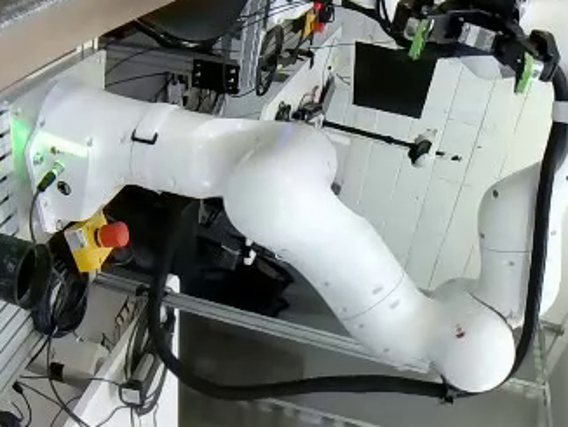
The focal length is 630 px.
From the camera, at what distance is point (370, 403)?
3.422 metres

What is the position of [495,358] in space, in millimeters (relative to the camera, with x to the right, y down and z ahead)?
(232, 158, 655)

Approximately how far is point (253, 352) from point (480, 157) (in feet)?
5.787

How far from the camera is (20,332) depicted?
2.887 feet

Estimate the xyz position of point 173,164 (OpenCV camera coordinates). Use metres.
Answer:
(-0.140, -0.063, 0.790)

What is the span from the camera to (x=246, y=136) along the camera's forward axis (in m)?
0.782

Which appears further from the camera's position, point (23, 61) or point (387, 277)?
point (387, 277)

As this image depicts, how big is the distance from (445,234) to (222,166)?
320.5cm

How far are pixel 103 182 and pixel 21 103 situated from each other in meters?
0.154

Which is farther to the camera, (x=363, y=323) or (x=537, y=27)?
(x=363, y=323)

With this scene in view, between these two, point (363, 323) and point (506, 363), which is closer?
point (506, 363)

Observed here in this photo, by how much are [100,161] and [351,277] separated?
0.359 m

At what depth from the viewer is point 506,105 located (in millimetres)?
3280

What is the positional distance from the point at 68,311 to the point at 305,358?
9.428 ft

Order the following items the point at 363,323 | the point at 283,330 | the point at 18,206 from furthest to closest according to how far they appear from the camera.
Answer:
1. the point at 283,330
2. the point at 18,206
3. the point at 363,323

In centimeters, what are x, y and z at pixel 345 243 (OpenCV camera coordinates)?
(6.9, 3.3, 70.5)

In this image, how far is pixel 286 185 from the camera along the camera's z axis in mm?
699

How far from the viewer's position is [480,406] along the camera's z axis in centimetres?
345.5

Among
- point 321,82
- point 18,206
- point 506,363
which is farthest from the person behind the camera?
point 321,82

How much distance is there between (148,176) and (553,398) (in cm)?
370.6

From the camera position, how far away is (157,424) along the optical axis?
1.297 meters

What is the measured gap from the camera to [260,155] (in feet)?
2.379

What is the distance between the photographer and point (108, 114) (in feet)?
2.635
